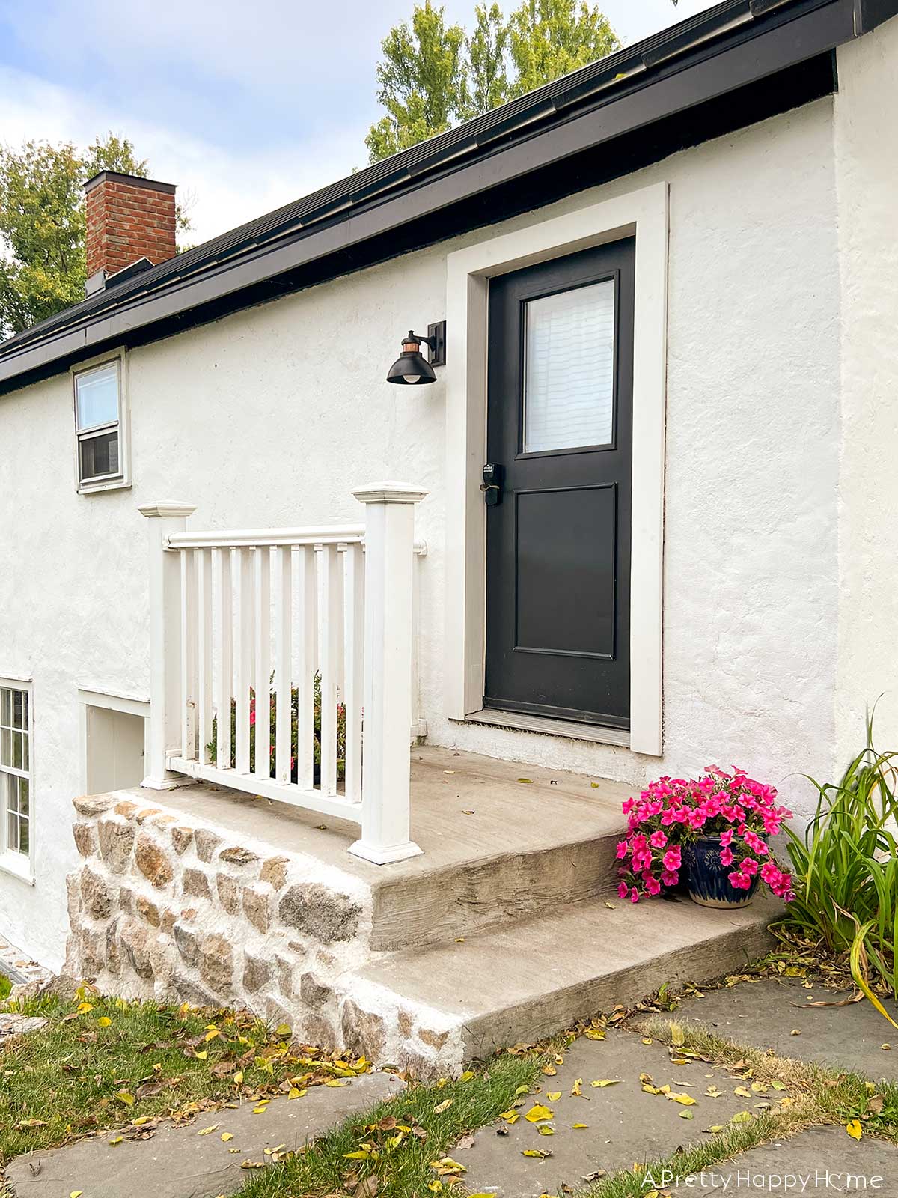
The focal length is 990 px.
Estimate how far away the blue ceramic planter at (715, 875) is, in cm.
328.1
